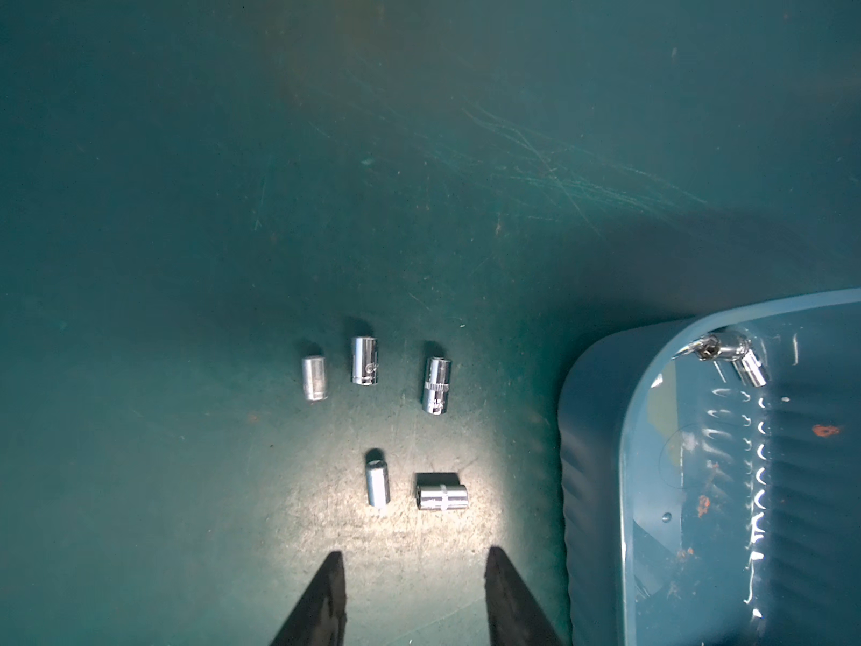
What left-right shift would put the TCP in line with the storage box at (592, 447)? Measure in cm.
7.4 to the right
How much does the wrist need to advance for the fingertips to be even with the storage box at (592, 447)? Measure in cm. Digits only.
5.4
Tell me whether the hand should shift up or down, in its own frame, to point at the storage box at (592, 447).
down
